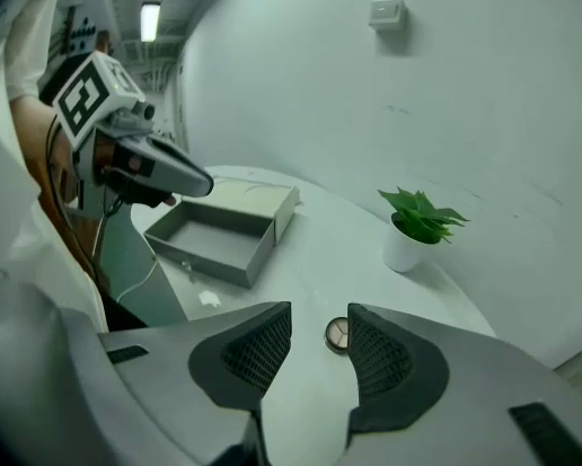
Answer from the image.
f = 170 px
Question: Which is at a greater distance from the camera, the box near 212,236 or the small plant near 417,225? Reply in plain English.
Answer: Between the box near 212,236 and the small plant near 417,225, the object deeper in the scene is the box.

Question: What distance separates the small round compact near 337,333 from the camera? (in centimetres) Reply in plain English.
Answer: The camera is separated from the small round compact near 337,333 by 21 cm.

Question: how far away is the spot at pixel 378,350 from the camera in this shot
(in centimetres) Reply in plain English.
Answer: The spot at pixel 378,350 sits 7 cm from the camera.

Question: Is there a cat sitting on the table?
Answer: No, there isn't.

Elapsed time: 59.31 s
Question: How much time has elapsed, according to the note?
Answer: 59.31 s

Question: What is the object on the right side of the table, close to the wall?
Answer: A green plant in a white pot

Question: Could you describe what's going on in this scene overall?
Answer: A gripper with dark textured fingertips reaches over a white table holding an open grey box, a small round item and a leafy plant in a white pot. On the left, someone in white clothing is by another handheld device that carries a black-and-white square marker. A plain pale wall runs behind the table.

